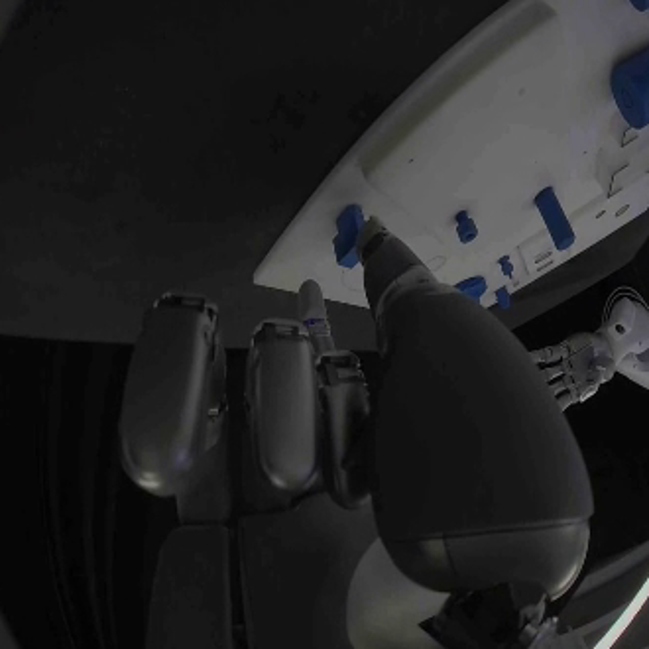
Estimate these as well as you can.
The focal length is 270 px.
Question: Which is nearer in depth, the spot at pixel (561,99) or the spot at pixel (514,315)?
[1] the spot at pixel (561,99)
[2] the spot at pixel (514,315)
Answer: 1

Question: Could you estimate how far the spot at pixel (174,164) is from the camera?
[1] 7.6 inches
[2] 2.8 inches
[3] 1.7 inches
[4] 4.7 inches
Answer: 4

Question: Quick one: depth of the spot at pixel (476,240)?
[1] 11.7 inches
[2] 7.5 inches
[3] 18.4 inches
Answer: 2

Question: How far into the scene is the spot at pixel (374,91), counting from the camera?
[1] 8.0 inches
[2] 2.2 inches
[3] 4.2 inches
Answer: 3

Question: what is distance of the spot at pixel (179,136) to the camera
[1] 2.4 inches
[2] 4.2 inches
Answer: 2

Question: how far is it the spot at pixel (404,195) to the spot at pixel (514,315)
[1] 37.2 inches
[2] 21.7 inches
Answer: 2

Question: What's the camera depth reading for the spot at pixel (404,195)?
[1] 5.5 inches
[2] 9.8 inches
[3] 17.6 inches
Answer: 1

